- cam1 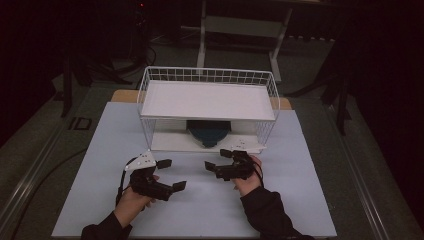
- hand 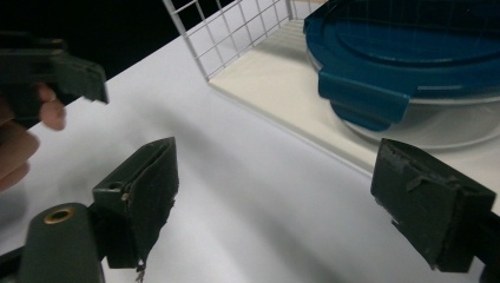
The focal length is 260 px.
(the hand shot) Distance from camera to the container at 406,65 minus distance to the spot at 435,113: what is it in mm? roughly -53 mm
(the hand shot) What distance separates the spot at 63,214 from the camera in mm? roughly 61 mm
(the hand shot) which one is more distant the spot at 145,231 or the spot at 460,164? the spot at 460,164
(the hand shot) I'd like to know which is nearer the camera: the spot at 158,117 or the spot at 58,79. the spot at 58,79
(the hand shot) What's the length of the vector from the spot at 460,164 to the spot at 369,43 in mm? roughly 94 mm
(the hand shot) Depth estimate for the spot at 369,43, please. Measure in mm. roughly 155 mm
